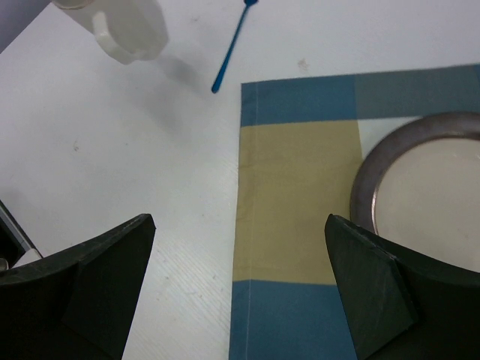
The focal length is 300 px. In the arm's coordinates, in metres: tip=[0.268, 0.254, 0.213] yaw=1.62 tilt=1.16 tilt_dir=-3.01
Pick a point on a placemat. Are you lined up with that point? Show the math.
Placemat: pixel (309, 131)
Spot straight below the gripper: (272, 248)
Offset right in the picture ≈ 0.051 m
Offset up in the picture ≈ 0.144 m
Picture right, in the arm's axes = (cos(yaw), sin(yaw)) = (cos(1.62), sin(1.62)) = (-0.049, 0.999)
Picture up, in the arm's axes = (-sin(yaw), cos(yaw)) = (-0.999, -0.049)
Move = offset right * picture right + offset up * picture up = 0.051 * (-0.049, 0.999) + 0.144 * (-0.999, -0.049) = (-0.146, 0.044) m
Target = tip + move = (0.268, 0.254) + (-0.146, 0.044) = (0.122, 0.298) m
Distance to move = sqrt((-0.146)^2 + 0.044^2) = 0.152 m
Lined up (within 0.02 m)? 0.152 >= 0.02, so no
